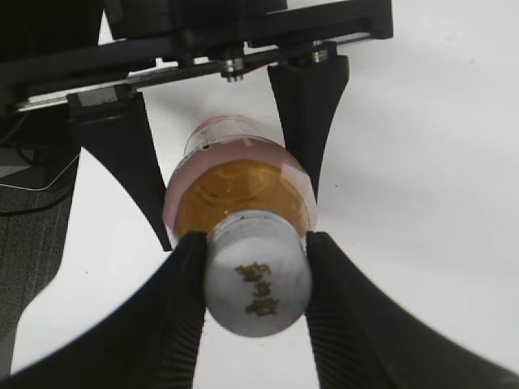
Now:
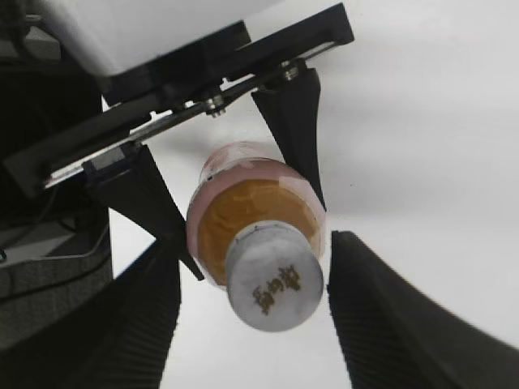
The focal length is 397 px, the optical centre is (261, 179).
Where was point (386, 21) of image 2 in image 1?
[414, 29]
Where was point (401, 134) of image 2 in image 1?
[399, 148]
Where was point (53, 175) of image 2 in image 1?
[30, 99]
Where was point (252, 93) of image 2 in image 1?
[269, 67]
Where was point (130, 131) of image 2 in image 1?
[130, 73]
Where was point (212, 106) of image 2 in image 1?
[230, 69]
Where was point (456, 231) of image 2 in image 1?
[426, 256]
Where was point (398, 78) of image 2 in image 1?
[411, 90]
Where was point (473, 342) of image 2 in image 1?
on the gripper
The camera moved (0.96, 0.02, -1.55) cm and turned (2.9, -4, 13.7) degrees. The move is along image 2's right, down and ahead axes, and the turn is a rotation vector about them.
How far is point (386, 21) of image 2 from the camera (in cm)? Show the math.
Same point in image 1: (414, 29)
Lens distortion: small
Without the rotation = (414, 29) rotated by (-2.9, 4, -13.7) degrees = (405, 13)
Shift in x = 405 − 386 = 19 px
Pixels from centre = 405 − 261 = 144 px
Depth = (focal length × move right − pixels from centre × move ahead) / shift = (397 × 0.96 − 144 × (-1.55)) / 19 = (381.12 − (-223.2)) / 19 = 604.32 / 19 = 31.8 cm
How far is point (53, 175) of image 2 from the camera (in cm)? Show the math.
Same point in image 1: (30, 99)
Lens distortion: small
Without the rotation = (30, 99) rotated by (-2.9, 4, -13.7) degrees = (57, 173)
Shift in x = 57 − 53 = 4 px, too small to triangulate
Depth ≈ 16.9 cm
